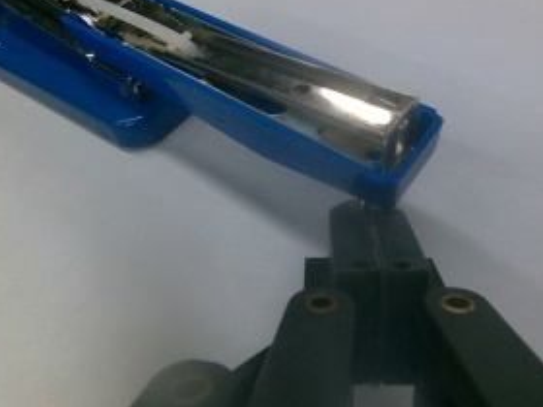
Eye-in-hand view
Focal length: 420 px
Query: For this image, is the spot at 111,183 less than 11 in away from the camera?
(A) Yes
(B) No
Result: A
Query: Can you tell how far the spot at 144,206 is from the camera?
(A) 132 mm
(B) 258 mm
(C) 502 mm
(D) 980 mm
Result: A
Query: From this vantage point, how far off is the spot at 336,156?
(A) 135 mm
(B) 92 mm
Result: B
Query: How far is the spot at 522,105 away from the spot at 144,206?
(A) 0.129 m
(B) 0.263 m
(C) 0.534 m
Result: A
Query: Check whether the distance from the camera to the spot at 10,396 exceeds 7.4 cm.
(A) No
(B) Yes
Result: B
